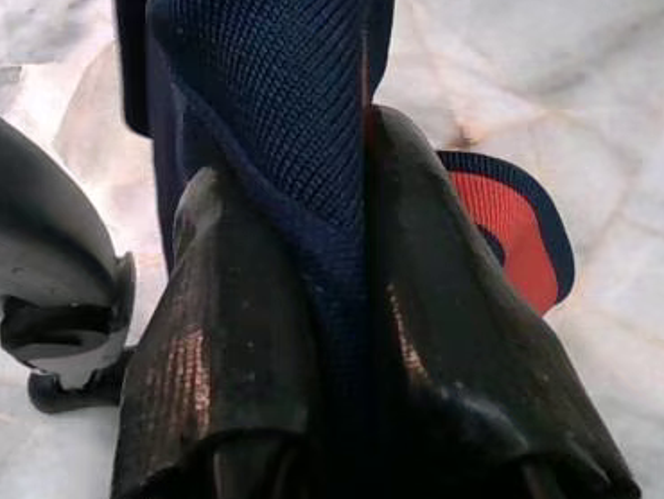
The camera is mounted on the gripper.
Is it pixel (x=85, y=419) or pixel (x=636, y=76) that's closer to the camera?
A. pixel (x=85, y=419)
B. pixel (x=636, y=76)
A
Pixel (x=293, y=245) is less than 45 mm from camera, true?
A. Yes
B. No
B
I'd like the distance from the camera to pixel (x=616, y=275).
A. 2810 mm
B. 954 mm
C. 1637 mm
B
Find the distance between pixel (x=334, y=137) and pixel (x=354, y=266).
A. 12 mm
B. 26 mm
A
